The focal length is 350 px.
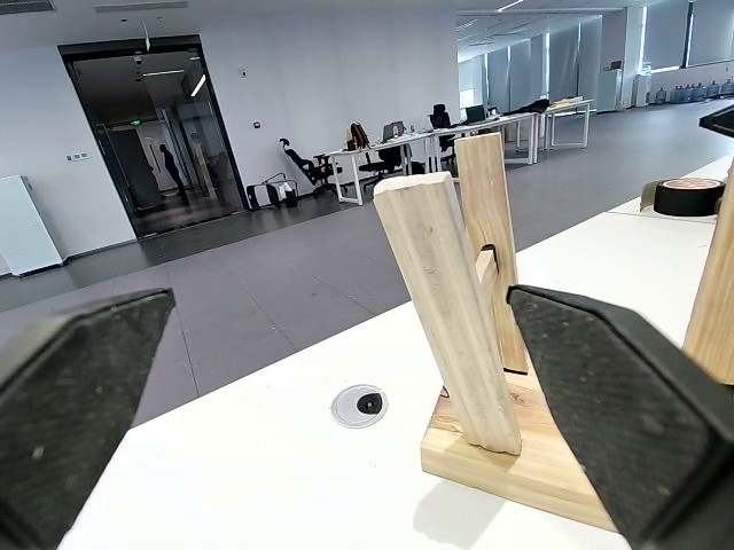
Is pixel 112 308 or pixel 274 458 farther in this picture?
pixel 274 458

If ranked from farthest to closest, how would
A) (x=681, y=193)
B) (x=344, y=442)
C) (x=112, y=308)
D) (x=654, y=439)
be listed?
(x=681, y=193) > (x=344, y=442) > (x=112, y=308) > (x=654, y=439)

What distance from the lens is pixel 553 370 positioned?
79mm

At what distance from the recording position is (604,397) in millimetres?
63

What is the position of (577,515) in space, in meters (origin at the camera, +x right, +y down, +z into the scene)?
(0.140, 0.148, 0.226)

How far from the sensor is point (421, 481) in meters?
0.282

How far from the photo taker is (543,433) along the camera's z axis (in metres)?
0.273

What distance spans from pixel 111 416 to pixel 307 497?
0.858 feet

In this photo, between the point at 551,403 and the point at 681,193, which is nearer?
the point at 551,403

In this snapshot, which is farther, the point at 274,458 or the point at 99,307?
the point at 274,458

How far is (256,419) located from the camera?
38.7 centimetres

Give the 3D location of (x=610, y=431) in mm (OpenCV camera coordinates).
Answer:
(44, 25, 61)

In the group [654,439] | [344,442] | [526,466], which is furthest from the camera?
[344,442]

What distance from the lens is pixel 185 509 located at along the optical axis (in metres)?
0.298

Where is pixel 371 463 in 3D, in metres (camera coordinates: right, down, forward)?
(0.007, 0.156, 0.309)

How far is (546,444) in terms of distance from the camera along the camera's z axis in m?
0.263

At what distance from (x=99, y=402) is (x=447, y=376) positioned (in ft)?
0.703

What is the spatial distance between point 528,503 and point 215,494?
256 millimetres

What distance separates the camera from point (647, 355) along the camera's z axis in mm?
54

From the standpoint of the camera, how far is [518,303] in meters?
0.089

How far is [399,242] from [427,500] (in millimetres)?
202

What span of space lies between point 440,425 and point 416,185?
0.212 meters
